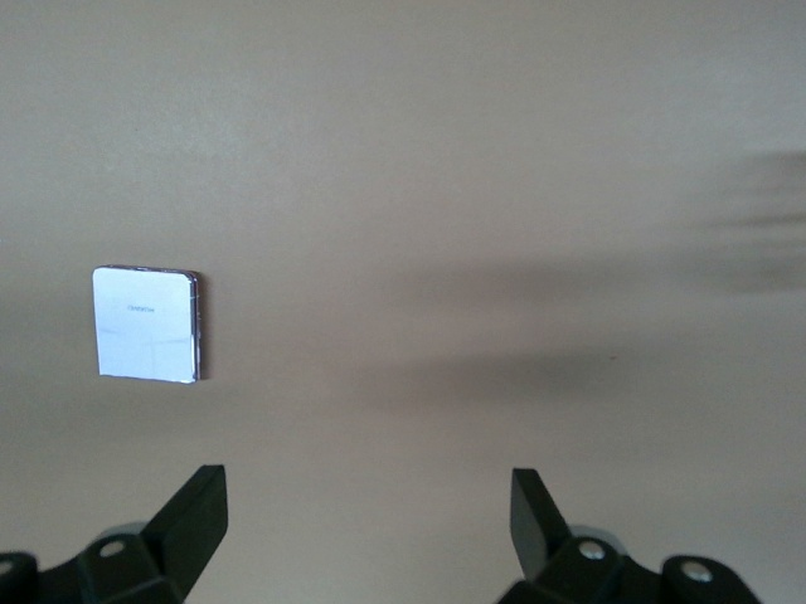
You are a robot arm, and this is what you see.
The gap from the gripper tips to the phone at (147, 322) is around 269 millimetres.
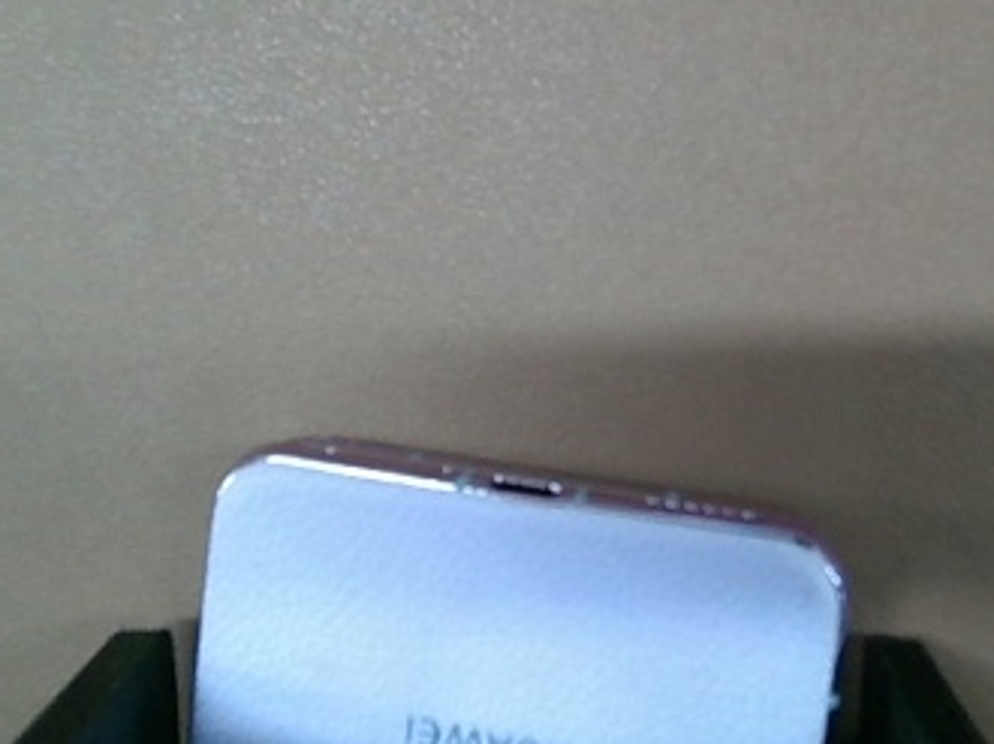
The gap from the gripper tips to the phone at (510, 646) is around 36 millimetres.
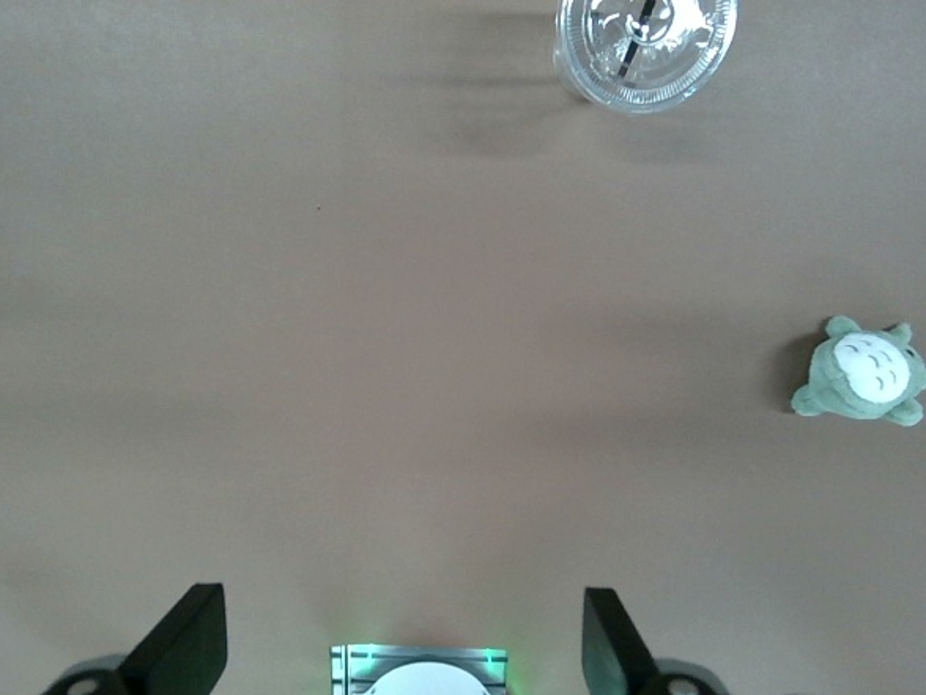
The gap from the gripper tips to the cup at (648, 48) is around 338 millimetres.
